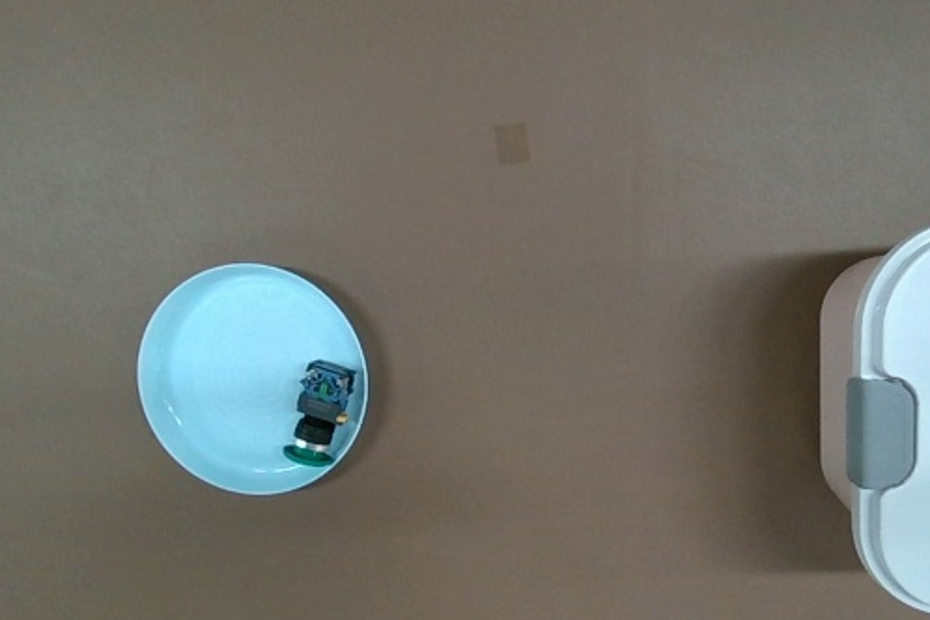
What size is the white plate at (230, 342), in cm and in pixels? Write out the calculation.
Real span ≈ 18.2 cm
Edge pixels: (253, 264), (253, 493)
Apparent span = 493 − 264 = 229 px
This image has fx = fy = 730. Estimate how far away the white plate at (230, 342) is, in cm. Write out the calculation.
Depth = focal length × real span / apparent span = 730 × 18.2 / 229 = 58.0 cm
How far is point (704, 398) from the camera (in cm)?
56.4
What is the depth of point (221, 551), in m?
0.604
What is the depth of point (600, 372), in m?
0.565
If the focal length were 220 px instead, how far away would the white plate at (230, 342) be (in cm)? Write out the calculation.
Depth = focal length × real span / apparent span = 220 × 18.2 / 229 = 17.5 cm
